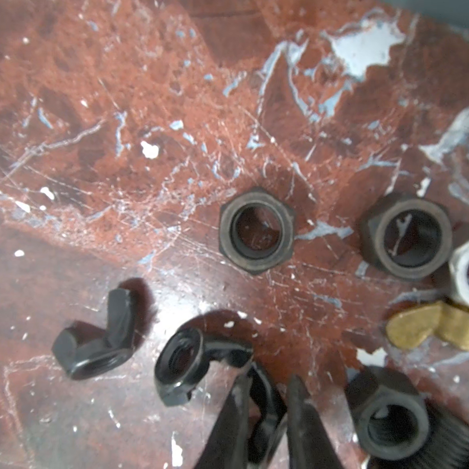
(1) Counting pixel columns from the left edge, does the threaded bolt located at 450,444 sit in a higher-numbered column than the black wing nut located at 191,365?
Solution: yes
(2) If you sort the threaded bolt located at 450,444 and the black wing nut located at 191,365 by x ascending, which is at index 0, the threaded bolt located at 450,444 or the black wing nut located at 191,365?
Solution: the black wing nut
